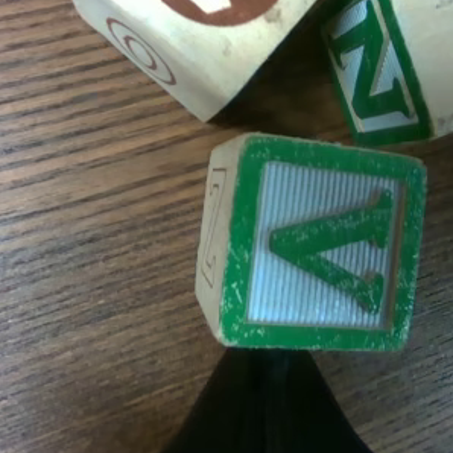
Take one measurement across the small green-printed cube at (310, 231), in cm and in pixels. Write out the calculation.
Physical size ≈ 3.0 cm
Edge pixels: (298, 347), (321, 143)
Size in pixels = √((321 − 298)² + (347 − 143)²) = 205 px
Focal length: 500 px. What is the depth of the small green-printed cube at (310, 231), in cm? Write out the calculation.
Distance = focal length × physical size ÷ size in pixels = 500 × 3.0 ÷ 205 = 7.3 cm
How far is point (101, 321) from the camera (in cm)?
9.4
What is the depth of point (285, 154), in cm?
7.1
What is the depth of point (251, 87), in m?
0.100
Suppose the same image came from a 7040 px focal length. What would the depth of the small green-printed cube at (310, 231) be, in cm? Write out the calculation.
Distance = focal length × physical size ÷ size in pixels = 7040 × 3.0 ÷ 205 = 103.0 cm
